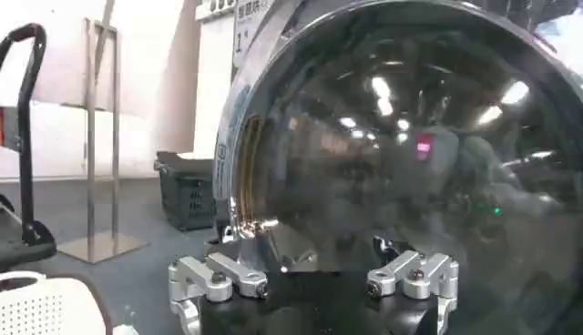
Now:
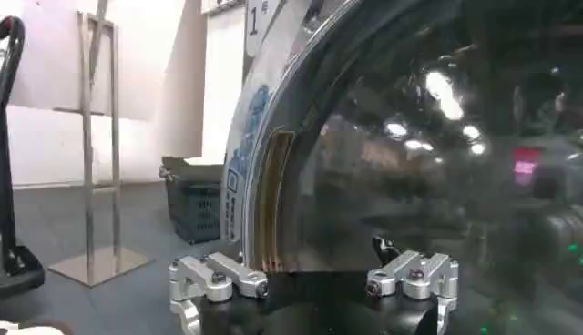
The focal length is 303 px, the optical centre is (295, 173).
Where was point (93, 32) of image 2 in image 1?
[98, 36]
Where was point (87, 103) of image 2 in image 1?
[92, 99]
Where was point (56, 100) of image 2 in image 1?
[63, 96]
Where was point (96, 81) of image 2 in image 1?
[100, 80]
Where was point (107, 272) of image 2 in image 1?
[105, 253]
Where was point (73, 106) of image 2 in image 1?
[78, 102]
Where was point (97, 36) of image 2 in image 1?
[102, 40]
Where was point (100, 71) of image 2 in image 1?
[104, 71]
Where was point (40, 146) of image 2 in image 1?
[37, 140]
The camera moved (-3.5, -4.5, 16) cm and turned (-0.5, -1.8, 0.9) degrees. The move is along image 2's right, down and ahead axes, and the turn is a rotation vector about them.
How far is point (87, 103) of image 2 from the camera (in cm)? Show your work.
Match in image 1: (92, 99)
Lens distortion: small
Corrected for the turn = (92, 99) rotated by (0.5, 1.8, -0.9) degrees = (104, 101)
Disparity in x = 104 - 87 = 17 px
Pixels from centre = 104 - 295 = -191 px
Depth = (focal length * move right - pixels from centre * move ahead) / disparity = (303 * (-3.5) - (-191) * 16) / 17 = (-1060.5 - (-3056)) / 17 = 1995.5 / 17 = 117.4 cm
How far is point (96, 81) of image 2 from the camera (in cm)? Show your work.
Match in image 1: (100, 80)
Lens distortion: small
Corrected for the turn = (100, 80) rotated by (0.5, 1.8, -0.9) degrees = (111, 82)
Disparity in x = 111 - 96 = 15 px
Pixels from centre = 111 - 295 = -184 px
Depth = (focal length * move right - pixels from centre * move ahead) / disparity = (303 * (-3.5) - (-184) * 16) / 15 = (-1060.5 - (-2944)) / 15 = 1883.5 / 15 = 125.6 cm
